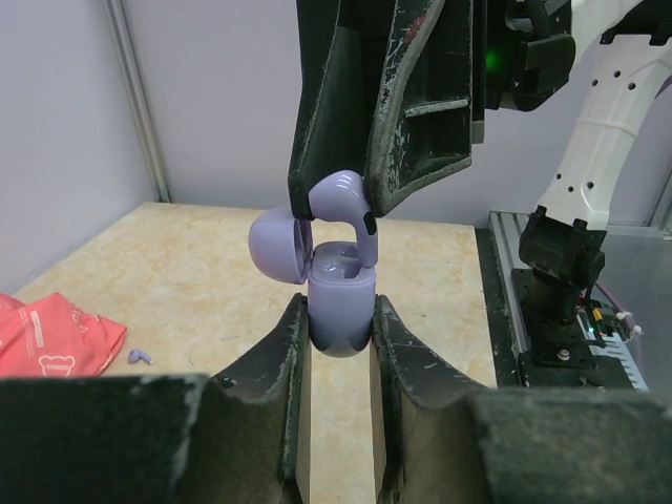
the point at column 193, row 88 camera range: 32 in
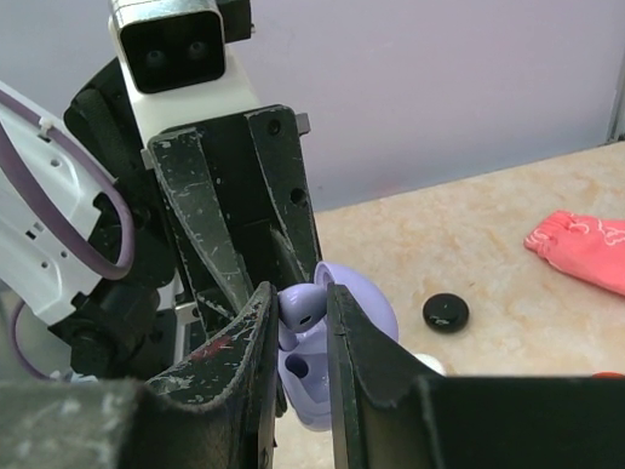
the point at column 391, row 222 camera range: 26 in
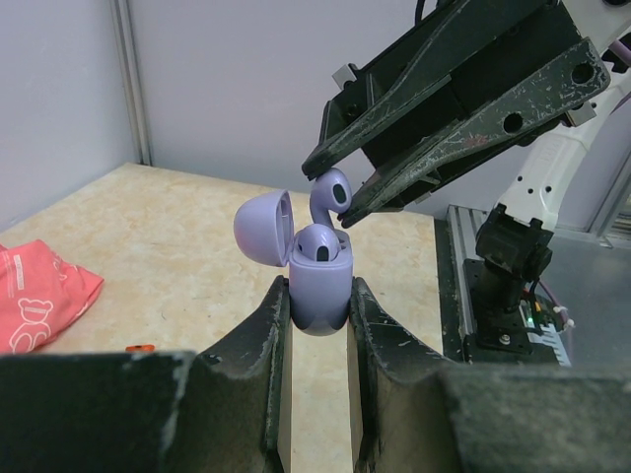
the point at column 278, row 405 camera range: 4 in
